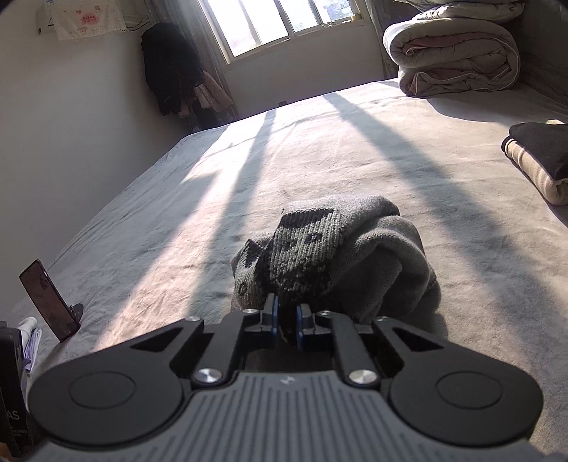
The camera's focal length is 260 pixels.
[request] How far would I have to move to get from the folded quilt seen at x=454, y=49 to the stand seen at x=77, y=310 in a straight line in meters?
[reply] It comes to 1.288 m.
[request] Say whether the stand seen at x=77, y=310 sits closer to the lens than the spot at x=135, y=245 does.
[reply] Yes.
[request] From this vantage point, how far off is the folded quilt seen at x=454, y=49 in meters?
[reply] I'd estimate 0.572 m.
[request] Tell me which of the spot at x=408, y=69 and the spot at x=453, y=150 is more distant from the lens.
[reply] The spot at x=408, y=69 is further away.
[request] Is the spot at x=75, y=311 at a shallower depth than the spot at x=345, y=76?
[reply] Yes.
[request] Distance of the spot at x=458, y=329 from the lens in meters?
[reply] Its depth is about 0.170 m.
[request] How far are the spot at x=345, y=76 and the spot at x=75, y=311 from each other in meters?
[reply] Looks like 2.490 m.
[request] distance camera the spot at x=340, y=70
In meters, please.
[reply] That's 2.017 m.
